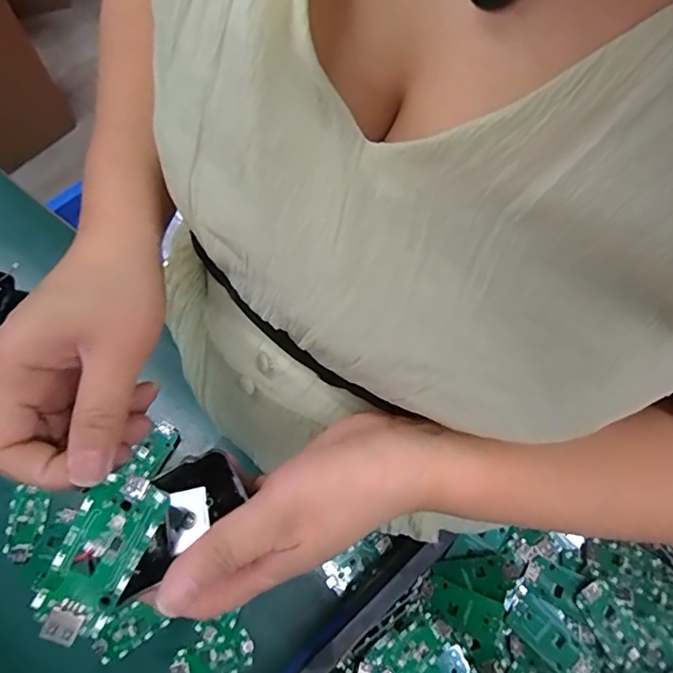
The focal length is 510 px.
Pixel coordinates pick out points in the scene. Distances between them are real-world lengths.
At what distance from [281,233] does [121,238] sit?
91 millimetres

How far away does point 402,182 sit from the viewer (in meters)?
0.147

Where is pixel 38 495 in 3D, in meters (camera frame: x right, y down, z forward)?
(-0.264, 0.140, 0.464)

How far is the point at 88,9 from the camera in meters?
1.731

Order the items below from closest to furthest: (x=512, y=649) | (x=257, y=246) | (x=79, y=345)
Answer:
1. (x=257, y=246)
2. (x=79, y=345)
3. (x=512, y=649)

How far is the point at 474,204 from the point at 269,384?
6.93 inches

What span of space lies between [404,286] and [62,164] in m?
1.606

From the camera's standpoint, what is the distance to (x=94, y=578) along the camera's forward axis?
210 millimetres

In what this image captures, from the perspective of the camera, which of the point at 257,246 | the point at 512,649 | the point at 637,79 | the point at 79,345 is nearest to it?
the point at 637,79

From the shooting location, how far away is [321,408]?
27.9 cm

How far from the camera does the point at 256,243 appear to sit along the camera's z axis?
0.586ft

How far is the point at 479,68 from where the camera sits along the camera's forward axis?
13.4 cm

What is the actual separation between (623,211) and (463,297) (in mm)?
49

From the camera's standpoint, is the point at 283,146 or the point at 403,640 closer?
the point at 283,146

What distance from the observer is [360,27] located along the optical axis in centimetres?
14.7

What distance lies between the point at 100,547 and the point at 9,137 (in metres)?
1.509

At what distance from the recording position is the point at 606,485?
230 mm

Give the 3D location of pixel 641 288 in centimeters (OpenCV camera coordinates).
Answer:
(8.3, -1.3, 13.9)

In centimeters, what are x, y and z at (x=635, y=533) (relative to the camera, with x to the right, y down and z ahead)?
(14.0, 9.2, 24.1)

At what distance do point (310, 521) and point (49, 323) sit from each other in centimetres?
12.5

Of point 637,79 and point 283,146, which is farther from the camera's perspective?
point 283,146

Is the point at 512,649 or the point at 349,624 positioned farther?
the point at 512,649

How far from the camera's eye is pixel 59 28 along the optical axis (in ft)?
5.310
